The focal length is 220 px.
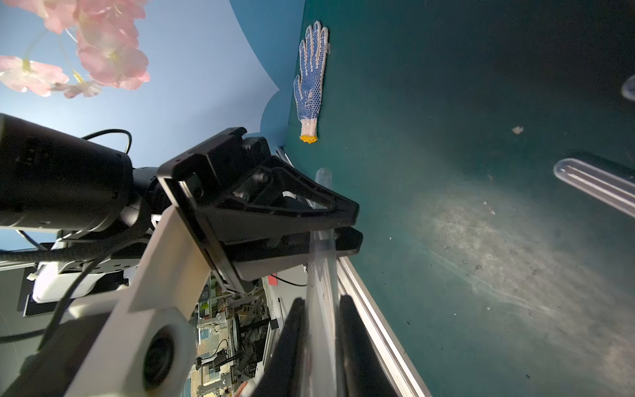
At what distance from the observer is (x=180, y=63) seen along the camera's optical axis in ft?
1.658

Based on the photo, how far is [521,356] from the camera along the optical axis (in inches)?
6.62

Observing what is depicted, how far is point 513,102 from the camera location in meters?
0.167

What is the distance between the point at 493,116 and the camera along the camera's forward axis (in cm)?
17.9

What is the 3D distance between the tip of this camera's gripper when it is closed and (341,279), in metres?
0.310

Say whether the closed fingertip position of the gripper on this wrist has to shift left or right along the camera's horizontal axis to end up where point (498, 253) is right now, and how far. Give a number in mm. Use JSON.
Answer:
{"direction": "right", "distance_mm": 145}

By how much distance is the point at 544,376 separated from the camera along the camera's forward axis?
6.19 inches

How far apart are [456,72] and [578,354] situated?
21.0 cm

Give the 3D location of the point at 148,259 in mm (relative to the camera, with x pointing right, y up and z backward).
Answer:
(-80, -32, -104)

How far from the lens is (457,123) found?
204 mm

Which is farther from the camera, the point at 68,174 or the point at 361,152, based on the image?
the point at 361,152

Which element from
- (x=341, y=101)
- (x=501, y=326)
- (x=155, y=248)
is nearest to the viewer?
(x=155, y=248)

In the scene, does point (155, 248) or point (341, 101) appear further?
point (341, 101)

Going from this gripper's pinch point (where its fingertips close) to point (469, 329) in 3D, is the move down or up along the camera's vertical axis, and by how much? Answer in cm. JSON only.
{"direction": "down", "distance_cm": 7.1}

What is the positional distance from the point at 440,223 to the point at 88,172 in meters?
0.281

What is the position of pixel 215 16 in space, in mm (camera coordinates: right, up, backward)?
(-220, 339, -478)

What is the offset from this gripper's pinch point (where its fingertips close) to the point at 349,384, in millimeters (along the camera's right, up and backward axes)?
(8, 3, 38)

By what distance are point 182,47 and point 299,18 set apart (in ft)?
0.885

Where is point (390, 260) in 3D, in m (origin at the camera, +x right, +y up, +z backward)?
(0.093, -0.088, -0.283)

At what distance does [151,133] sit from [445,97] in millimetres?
664

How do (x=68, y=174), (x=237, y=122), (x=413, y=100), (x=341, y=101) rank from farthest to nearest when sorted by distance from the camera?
(x=237, y=122) → (x=341, y=101) → (x=413, y=100) → (x=68, y=174)

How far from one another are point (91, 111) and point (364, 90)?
0.620 m

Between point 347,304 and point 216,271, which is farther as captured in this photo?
point 216,271

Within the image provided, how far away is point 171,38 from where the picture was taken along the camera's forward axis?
47.7 cm

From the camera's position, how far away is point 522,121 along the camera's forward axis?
0.162 metres

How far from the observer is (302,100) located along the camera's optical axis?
0.503m

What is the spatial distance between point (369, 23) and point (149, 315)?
0.359 metres
